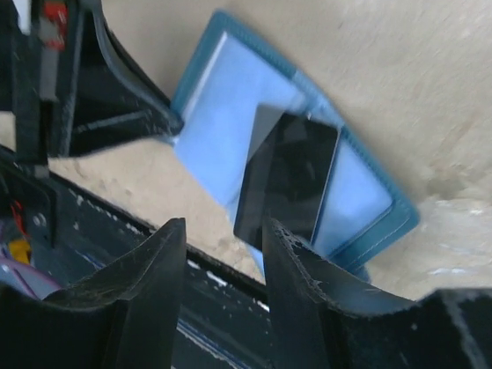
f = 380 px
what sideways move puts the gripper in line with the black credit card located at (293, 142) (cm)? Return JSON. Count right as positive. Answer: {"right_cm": 3.8}
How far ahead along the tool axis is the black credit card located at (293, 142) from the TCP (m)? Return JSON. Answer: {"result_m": 0.066}
